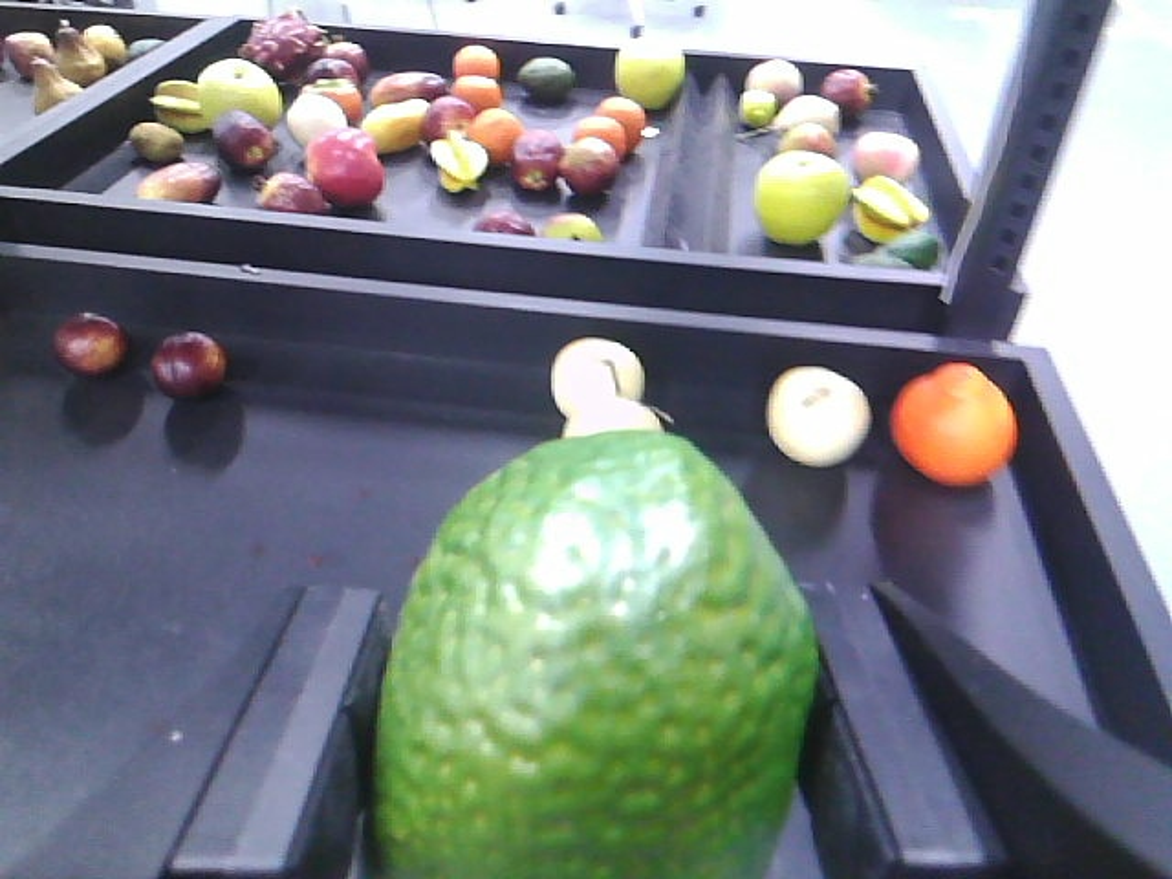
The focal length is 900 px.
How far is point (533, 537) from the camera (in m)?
0.106
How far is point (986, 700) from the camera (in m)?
0.087
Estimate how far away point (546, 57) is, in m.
1.540
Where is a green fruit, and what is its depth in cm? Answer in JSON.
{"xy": [605, 667], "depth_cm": 9.6}
